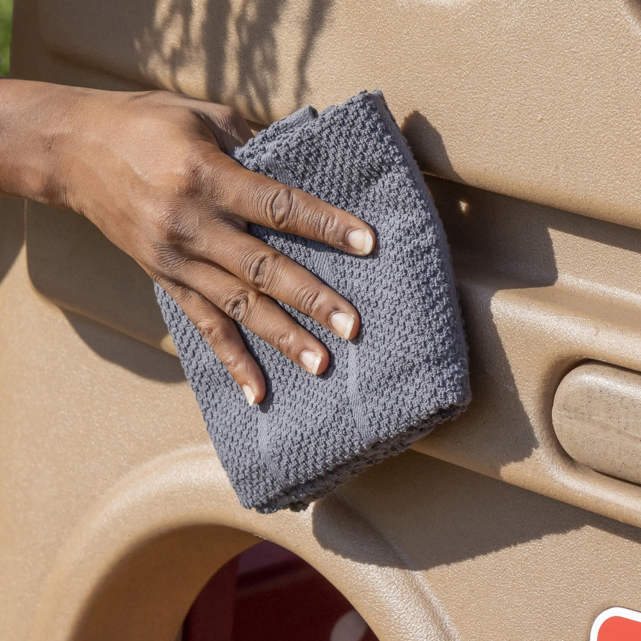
lens-to-folded cloth near (386, 302) distance = 59.7 cm
